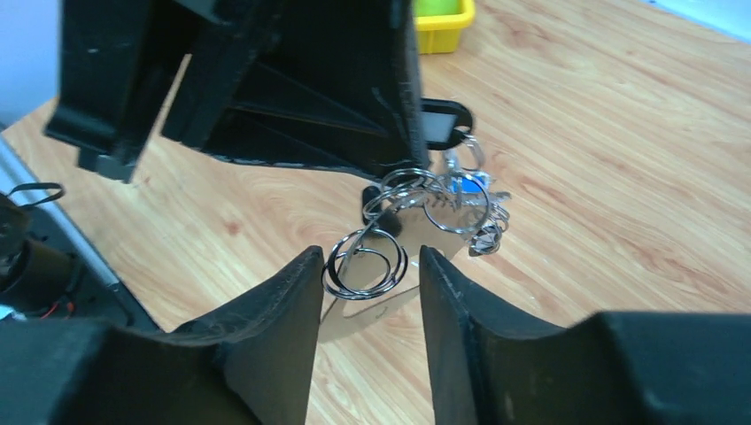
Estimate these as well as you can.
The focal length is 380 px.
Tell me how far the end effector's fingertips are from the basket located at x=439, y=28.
384 mm

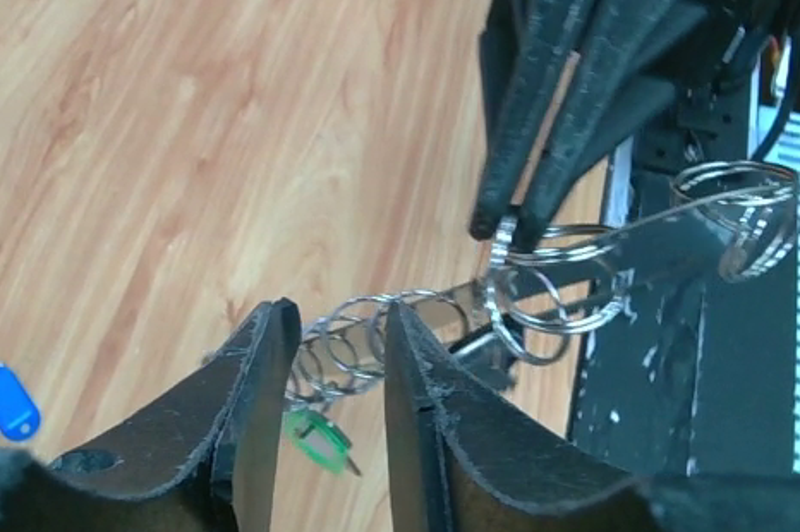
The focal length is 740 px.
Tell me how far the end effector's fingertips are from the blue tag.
341 mm

